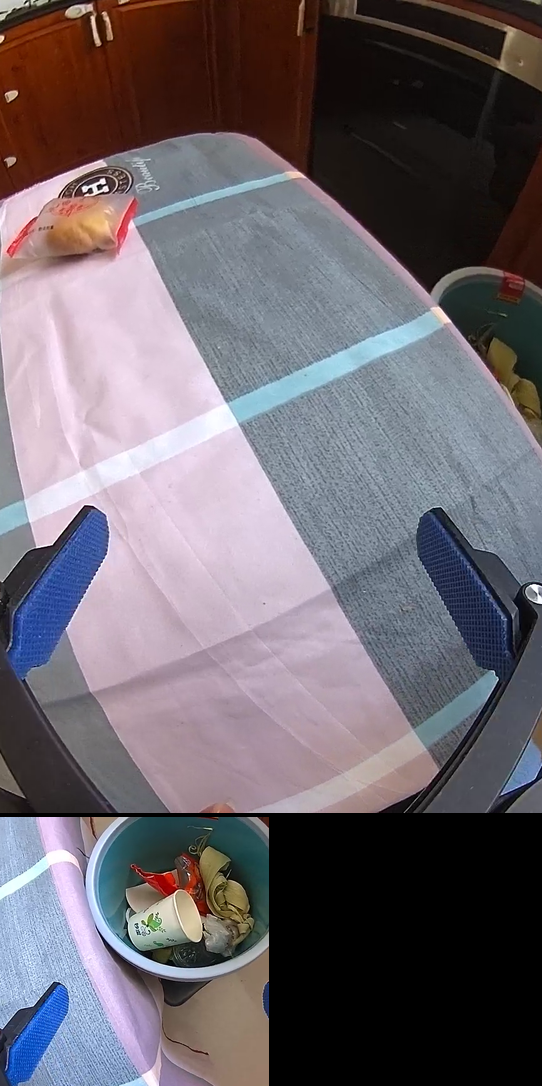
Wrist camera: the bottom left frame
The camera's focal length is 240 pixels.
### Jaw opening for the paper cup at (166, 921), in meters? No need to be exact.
~0.06 m

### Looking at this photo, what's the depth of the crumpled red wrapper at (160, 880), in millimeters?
~315 mm

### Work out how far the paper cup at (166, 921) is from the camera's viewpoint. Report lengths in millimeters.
~283 mm

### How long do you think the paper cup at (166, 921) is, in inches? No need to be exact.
~4 in

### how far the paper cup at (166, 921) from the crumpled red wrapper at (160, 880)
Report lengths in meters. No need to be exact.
~0.06 m

